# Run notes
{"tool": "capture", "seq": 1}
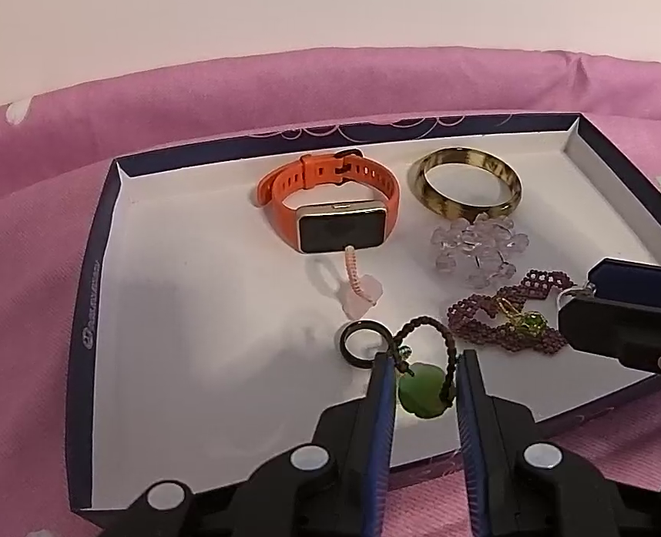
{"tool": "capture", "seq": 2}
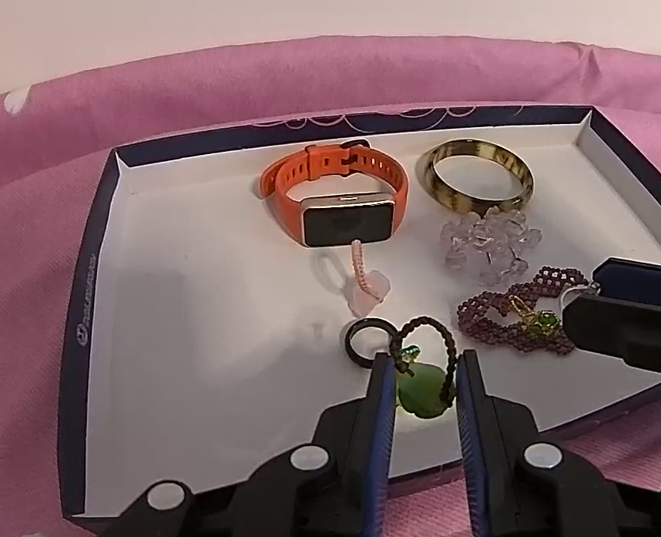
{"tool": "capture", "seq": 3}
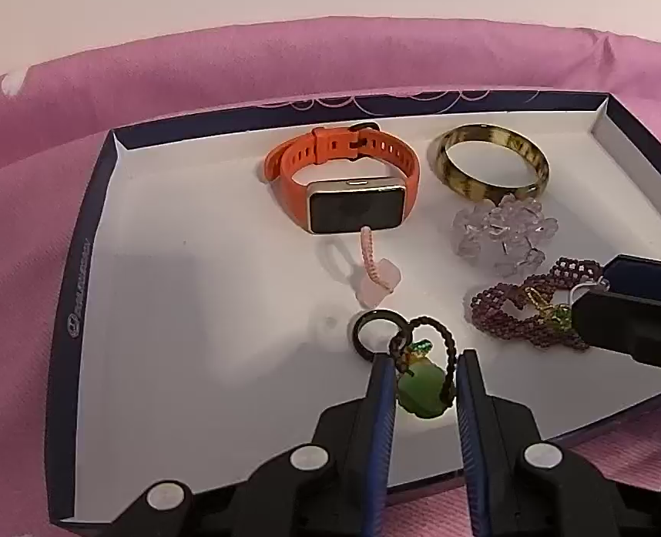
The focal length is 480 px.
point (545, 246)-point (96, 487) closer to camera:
point (96, 487)
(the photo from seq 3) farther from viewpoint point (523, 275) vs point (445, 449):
point (523, 275)
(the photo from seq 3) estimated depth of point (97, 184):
0.197 meters
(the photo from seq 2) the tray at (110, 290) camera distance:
0.199 meters
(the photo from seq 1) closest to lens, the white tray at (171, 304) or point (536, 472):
point (536, 472)
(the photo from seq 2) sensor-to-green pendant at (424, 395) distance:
0.118 meters
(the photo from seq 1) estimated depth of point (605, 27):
0.321 meters
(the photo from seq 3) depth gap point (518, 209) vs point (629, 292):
0.068 meters
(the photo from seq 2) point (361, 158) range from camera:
0.250 meters
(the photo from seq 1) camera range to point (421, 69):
0.312 meters
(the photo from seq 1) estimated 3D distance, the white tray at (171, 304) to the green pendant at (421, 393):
0.133 meters
